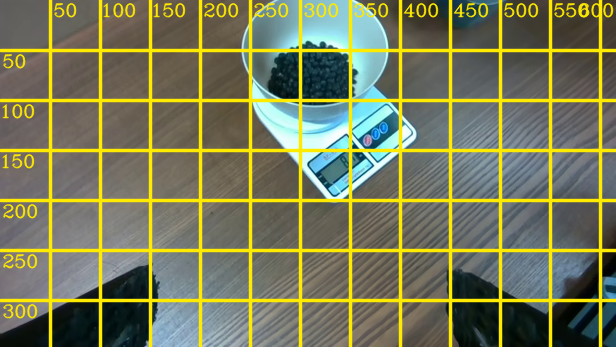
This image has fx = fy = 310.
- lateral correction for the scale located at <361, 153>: Right
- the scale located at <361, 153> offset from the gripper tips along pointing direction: 29.9 centimetres
